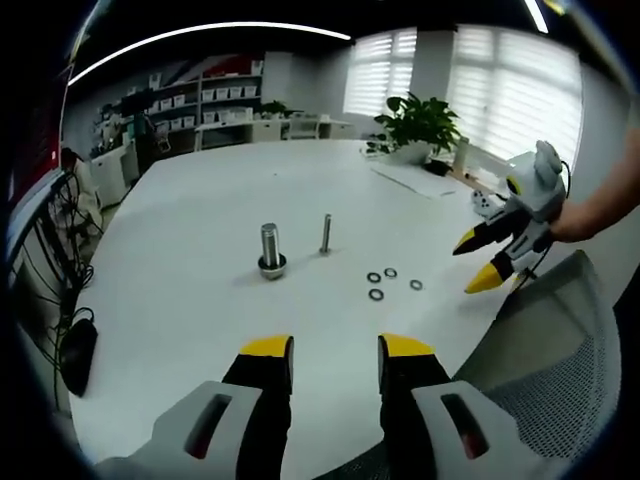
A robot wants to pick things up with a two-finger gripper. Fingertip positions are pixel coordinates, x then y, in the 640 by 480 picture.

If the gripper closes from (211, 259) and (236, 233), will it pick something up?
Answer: No

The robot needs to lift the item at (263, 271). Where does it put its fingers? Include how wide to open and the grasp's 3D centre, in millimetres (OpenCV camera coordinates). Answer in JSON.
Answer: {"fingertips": [[257, 242], [287, 253]], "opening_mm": 44, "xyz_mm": [-71, 5, 244]}

